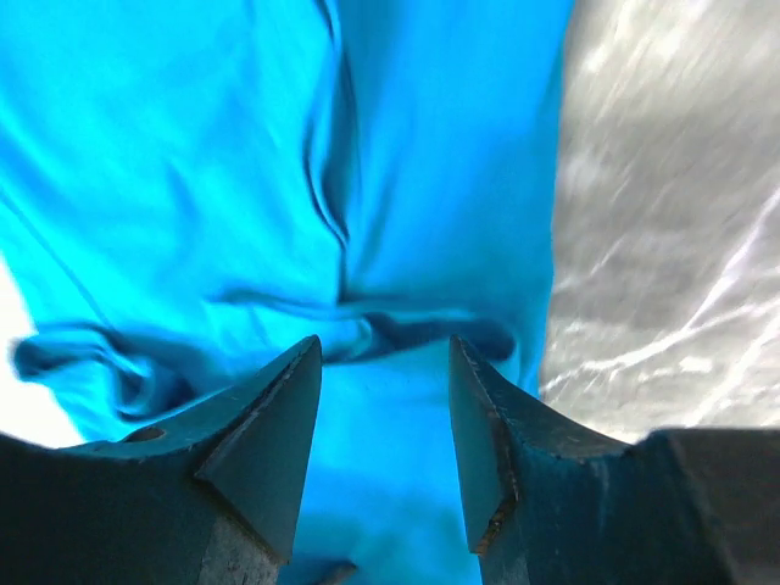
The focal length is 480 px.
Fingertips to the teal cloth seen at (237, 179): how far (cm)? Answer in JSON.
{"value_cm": 7.5}
